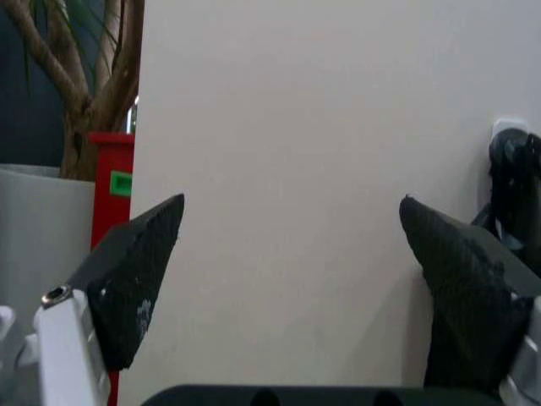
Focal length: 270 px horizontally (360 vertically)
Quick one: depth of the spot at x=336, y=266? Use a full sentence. The depth of the spot at x=336, y=266 is 44.8 centimetres.
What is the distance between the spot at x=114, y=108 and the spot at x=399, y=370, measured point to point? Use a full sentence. The vector from the spot at x=114, y=108 to the spot at x=399, y=370 has a length of 87.2 centimetres.
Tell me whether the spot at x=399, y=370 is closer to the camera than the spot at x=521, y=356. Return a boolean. False
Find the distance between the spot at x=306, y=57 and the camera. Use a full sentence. The distance from the camera to the spot at x=306, y=57 comes out to 44.0 centimetres.
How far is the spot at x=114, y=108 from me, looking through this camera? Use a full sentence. From where the picture was taken, the spot at x=114, y=108 is about 80.6 centimetres away.
